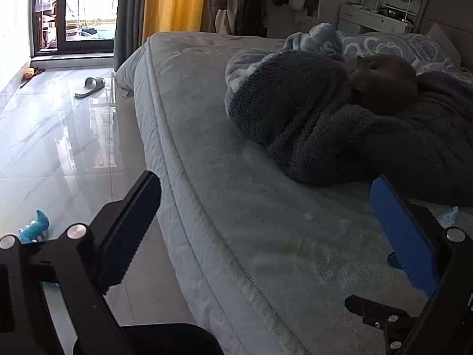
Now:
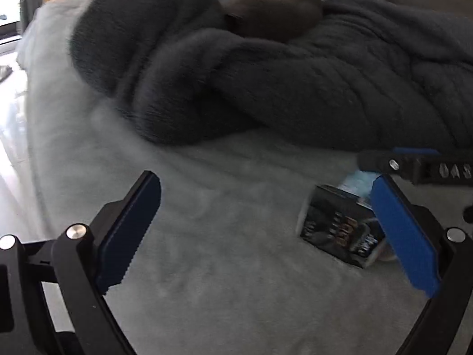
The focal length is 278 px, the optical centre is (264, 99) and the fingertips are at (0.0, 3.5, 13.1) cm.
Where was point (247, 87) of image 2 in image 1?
[376, 150]
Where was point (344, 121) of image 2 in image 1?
[433, 179]
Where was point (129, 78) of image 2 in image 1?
[288, 133]
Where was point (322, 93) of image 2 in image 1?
[422, 158]
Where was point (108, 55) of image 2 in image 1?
[272, 112]
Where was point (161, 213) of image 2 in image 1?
[317, 231]
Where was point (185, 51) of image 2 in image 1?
[341, 121]
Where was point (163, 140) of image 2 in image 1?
[310, 182]
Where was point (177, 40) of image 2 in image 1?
[334, 112]
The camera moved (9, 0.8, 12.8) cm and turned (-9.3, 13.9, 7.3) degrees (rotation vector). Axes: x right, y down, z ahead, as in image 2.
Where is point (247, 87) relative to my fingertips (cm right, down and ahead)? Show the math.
Same point in image 1: (376, 150)
Lens distortion: too large to triangulate
Depth ≈ 28.2 cm
Right of the camera = (x - centre x) × depth / focal length = (247 - 264) × 28.2 / 278 = -1.7 cm
Down from the camera = (y - centre y) × depth / focal length = (87 - 99) × 28.2 / 278 = -1.2 cm
From the fingertips = (right, down, depth) - fingertips = (-1.7, -1.2, 28.2) - (0.0, 3.5, 13.1) = (-1.7, -4.7, 15.1) cm
Between the fingers? no
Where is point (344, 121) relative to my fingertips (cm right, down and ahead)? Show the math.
Same point in image 1: (433, 179)
Lens distortion: too large to triangulate
Depth ≈ 33.0 cm
Right of the camera ≈ 9.8 cm
Down from the camera ≈ 2.7 cm
From the fingertips = (right, down, depth) - fingertips = (9.8, 2.7, 33.0) - (0.0, 3.5, 13.1) = (9.8, -0.8, 19.9) cm
Between the fingers? no
